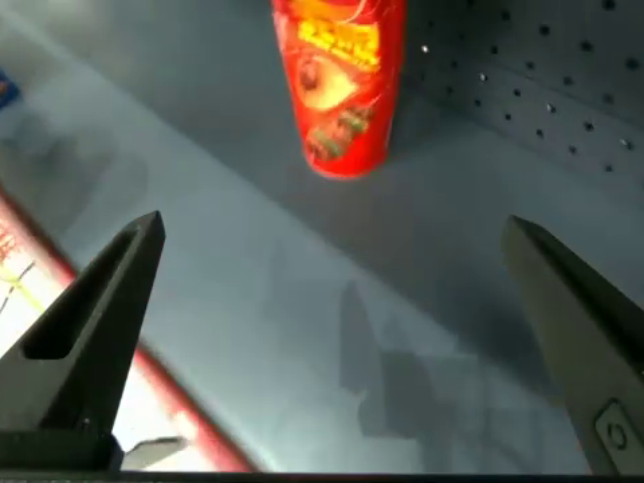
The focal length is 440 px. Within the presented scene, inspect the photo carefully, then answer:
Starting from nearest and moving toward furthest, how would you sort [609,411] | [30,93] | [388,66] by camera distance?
[609,411] → [388,66] → [30,93]

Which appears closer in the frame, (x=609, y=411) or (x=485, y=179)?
(x=609, y=411)

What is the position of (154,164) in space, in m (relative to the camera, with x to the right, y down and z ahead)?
(-0.141, -0.065, 0.368)

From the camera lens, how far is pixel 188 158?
0.368 meters

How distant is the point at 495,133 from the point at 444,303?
0.455 ft

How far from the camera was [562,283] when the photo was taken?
9.6 cm

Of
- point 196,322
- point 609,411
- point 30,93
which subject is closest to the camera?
point 609,411

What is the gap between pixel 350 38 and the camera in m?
0.227

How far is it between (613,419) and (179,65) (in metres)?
0.437

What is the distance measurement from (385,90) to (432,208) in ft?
0.335

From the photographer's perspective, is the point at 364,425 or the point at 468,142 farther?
the point at 468,142

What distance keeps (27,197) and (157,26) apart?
0.716ft

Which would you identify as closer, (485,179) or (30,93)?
(485,179)

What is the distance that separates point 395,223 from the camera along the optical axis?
12.88 inches

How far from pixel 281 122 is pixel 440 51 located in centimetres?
13.7

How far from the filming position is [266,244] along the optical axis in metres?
0.328

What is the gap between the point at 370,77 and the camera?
250 millimetres

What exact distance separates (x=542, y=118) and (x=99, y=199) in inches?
13.33

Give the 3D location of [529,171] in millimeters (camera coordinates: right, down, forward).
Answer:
(152, -52, 328)

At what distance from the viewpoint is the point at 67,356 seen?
0.074m

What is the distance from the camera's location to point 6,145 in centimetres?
39.0

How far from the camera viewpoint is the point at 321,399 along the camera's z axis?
0.914 ft

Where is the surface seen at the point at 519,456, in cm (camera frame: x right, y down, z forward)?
(11.5, 12.5, 25.9)
